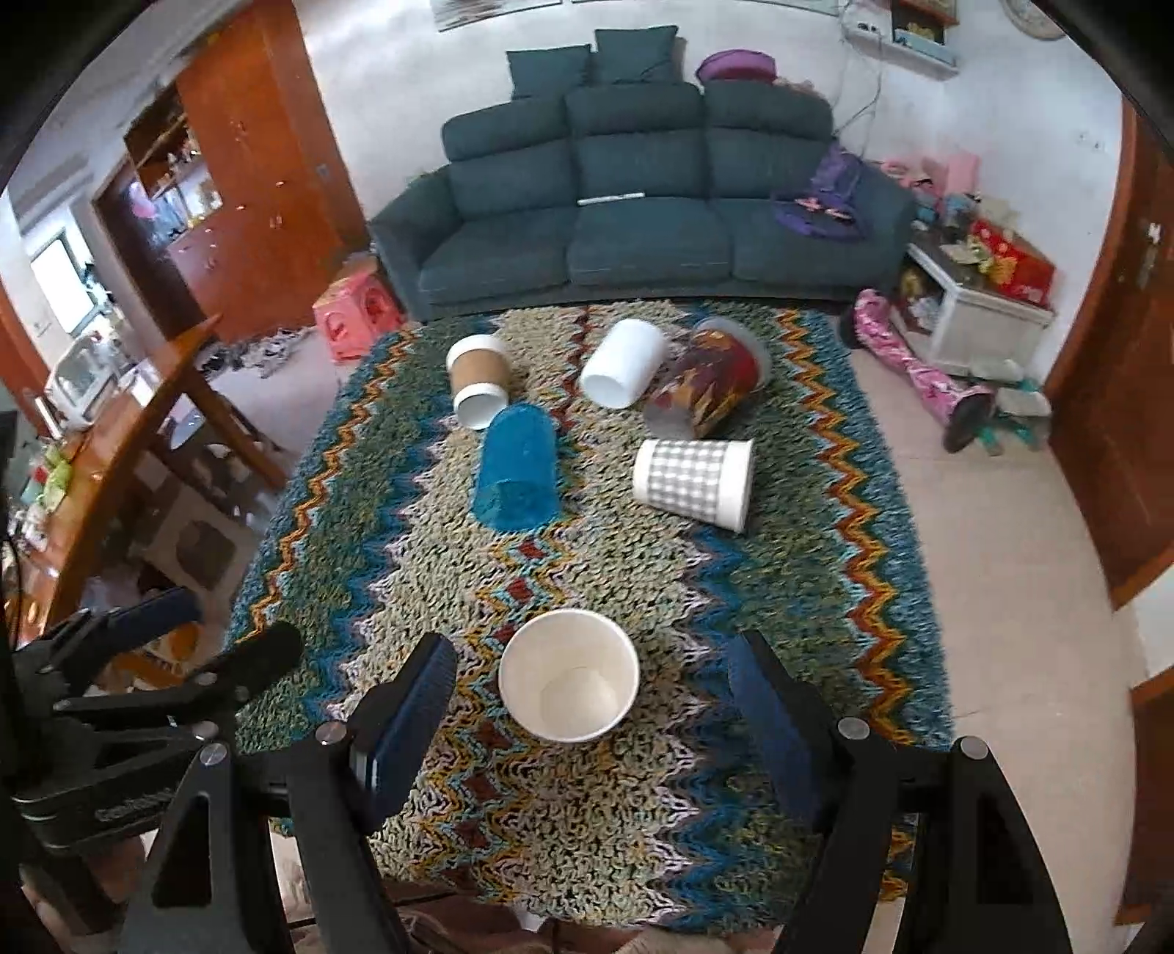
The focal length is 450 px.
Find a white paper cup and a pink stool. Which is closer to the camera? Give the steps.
White paper cup: pixel (687, 478), depth ≈ 31.1 cm
Pink stool: pixel (356, 310), depth ≈ 156.4 cm
Compare the depths: 31.1 < 156.4
Answer: white paper cup
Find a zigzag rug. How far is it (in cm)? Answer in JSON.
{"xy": [658, 823], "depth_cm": 23.2}
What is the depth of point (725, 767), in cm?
24.7
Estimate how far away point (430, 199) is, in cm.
144.0
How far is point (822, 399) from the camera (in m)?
0.42
